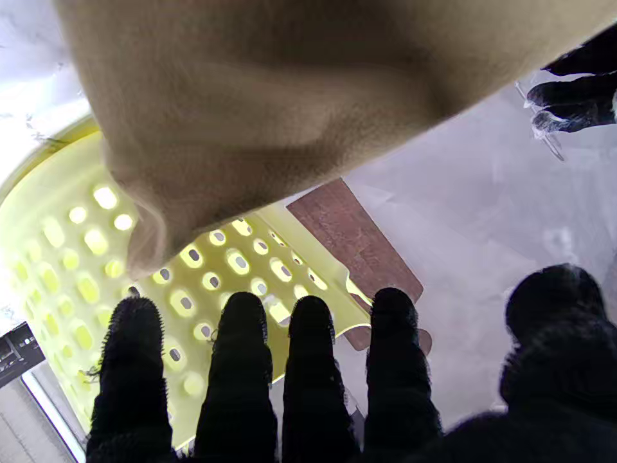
(1) Could you figure out which of point 608,101 and point 6,244 is farther away?
Solution: Point 608,101, I'd say.
(2) What is the Euclidean distance between the basket at 106,257 and point 60,161?
Solution: About 5.9 centimeters, straight-line.
(3) Please tell me the depth of the basket at 106,257 as seen from the camera.
Solution: 18.2 centimeters.
